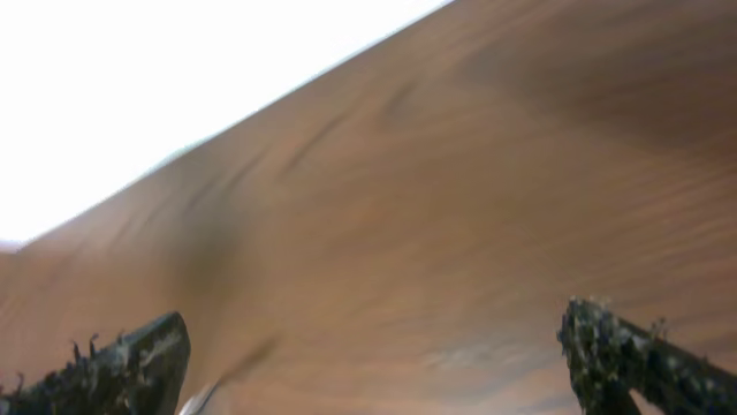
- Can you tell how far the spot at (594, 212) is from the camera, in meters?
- 0.252 meters
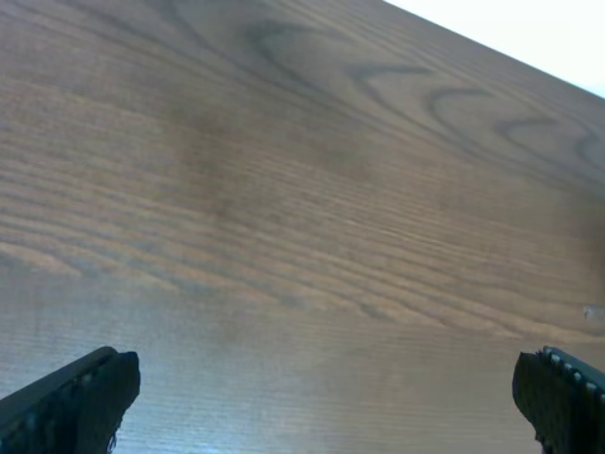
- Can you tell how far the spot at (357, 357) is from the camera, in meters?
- 0.388 meters
